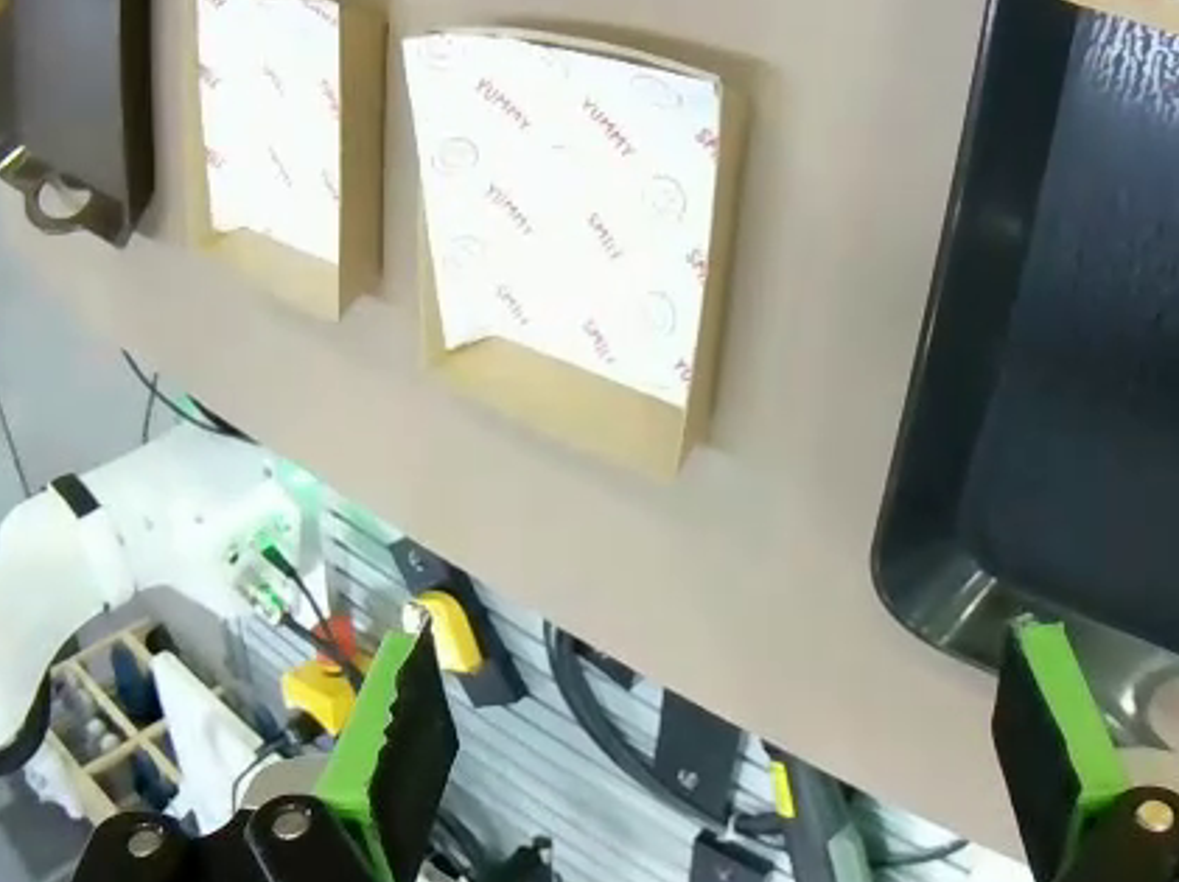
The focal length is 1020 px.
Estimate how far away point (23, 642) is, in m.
0.634
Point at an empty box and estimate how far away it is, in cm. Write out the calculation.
Location: (583, 415)
Endpoints: (564, 441), (575, 38)
Span in the image = sqrt((575 - 564)**2 + (441 - 38)**2) = 403 px
True span ~ 15.2 cm
Distance = focal length * true span / span in the image = 1020 * 15.2 / 403 = 38.5 cm
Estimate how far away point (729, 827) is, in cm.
66.7
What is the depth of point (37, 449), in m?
3.216
